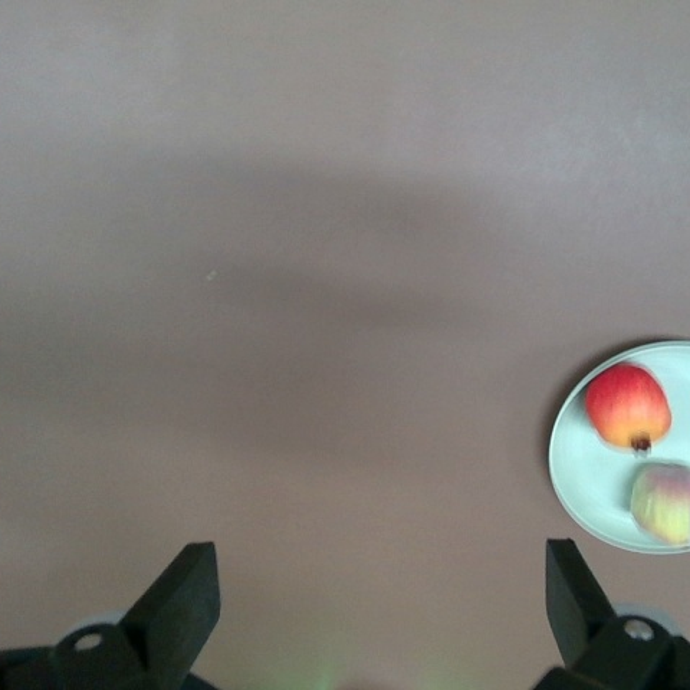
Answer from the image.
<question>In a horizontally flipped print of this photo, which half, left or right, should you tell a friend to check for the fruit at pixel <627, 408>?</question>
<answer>Left</answer>
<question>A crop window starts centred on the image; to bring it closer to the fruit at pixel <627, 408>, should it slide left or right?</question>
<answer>Right</answer>
